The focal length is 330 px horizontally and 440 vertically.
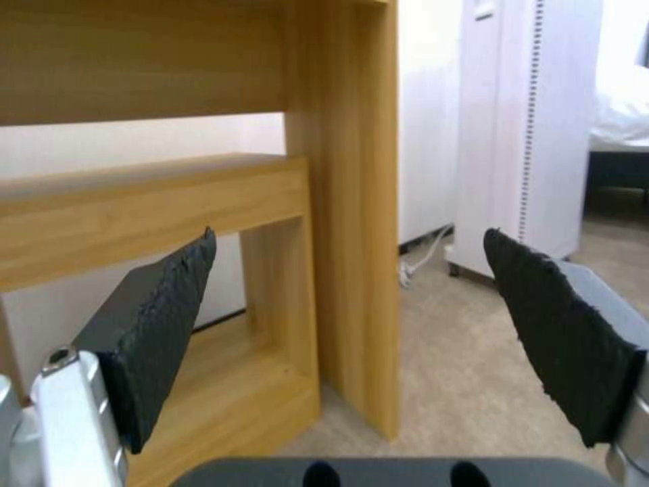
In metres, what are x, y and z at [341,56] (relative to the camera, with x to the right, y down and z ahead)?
(0.031, -0.271, 0.646)

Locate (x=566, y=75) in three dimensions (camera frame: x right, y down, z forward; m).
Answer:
(0.828, -0.418, 1.104)

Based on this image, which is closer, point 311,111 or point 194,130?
point 311,111

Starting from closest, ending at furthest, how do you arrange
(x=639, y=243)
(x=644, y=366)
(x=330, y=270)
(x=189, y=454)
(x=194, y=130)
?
(x=644, y=366) < (x=189, y=454) < (x=330, y=270) < (x=194, y=130) < (x=639, y=243)

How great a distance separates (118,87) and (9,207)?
28.0cm

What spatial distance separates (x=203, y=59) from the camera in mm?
704

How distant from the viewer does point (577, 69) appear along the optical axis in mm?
1132

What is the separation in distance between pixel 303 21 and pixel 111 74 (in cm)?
39.6

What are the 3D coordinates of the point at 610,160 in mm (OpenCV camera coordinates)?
(1732, -352, 1951)

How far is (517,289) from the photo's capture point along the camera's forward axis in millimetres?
104

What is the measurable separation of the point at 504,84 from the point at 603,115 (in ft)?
4.090

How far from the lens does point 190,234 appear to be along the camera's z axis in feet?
1.812

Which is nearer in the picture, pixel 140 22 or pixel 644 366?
pixel 644 366

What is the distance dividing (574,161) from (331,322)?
3.653 feet

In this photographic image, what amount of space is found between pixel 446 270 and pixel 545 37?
2.489 feet

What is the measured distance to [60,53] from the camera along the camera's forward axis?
1.855 feet

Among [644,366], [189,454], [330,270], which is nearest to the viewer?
[644,366]

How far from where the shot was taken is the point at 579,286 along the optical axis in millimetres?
85

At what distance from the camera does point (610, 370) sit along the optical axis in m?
0.072

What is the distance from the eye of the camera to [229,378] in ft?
2.556

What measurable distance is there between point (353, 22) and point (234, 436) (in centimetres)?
65.3

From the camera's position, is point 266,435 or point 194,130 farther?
point 194,130

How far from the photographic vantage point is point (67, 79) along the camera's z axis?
22.65 inches
